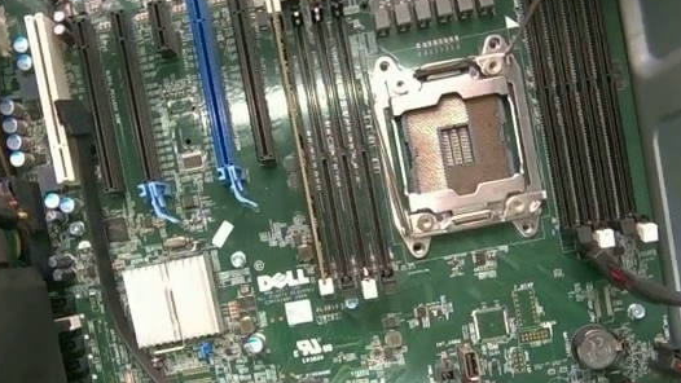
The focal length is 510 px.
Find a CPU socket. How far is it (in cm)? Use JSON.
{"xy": [460, 168], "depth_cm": 25.7}
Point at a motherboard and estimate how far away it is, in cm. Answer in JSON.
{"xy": [352, 188], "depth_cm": 25.9}
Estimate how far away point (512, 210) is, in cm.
25.4
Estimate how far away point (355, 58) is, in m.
0.26
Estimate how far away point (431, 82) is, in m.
0.26
